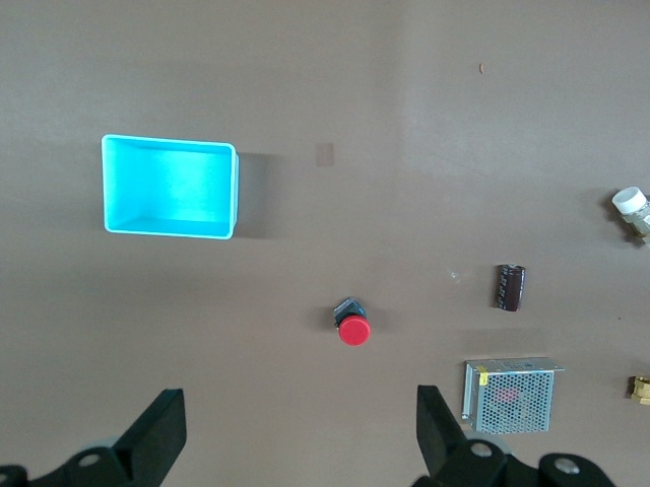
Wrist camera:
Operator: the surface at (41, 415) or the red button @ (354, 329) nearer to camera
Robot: The red button @ (354, 329) is in front.
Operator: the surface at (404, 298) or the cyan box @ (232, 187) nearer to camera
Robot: The cyan box @ (232, 187) is in front.
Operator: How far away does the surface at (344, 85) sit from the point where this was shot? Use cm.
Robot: Looks like 50.1 cm.
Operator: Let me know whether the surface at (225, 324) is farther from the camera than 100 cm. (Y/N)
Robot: N
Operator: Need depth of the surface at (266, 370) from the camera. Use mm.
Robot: Roughly 569 mm.
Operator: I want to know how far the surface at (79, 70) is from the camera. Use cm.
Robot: Close to 47.7 cm.
